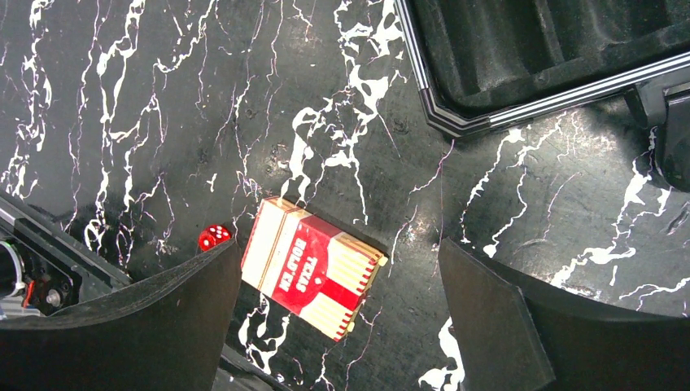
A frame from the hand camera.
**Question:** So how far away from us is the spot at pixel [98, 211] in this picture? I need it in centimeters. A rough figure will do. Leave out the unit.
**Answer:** 35

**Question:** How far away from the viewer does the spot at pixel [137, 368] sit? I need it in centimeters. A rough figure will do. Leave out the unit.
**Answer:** 7

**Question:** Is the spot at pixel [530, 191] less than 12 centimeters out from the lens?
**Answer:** no

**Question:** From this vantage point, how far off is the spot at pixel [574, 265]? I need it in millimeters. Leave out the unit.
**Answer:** 197

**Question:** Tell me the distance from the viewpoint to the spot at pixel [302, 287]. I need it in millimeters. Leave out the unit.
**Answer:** 243

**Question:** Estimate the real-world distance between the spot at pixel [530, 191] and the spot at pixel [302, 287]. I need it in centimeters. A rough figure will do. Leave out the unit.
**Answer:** 16

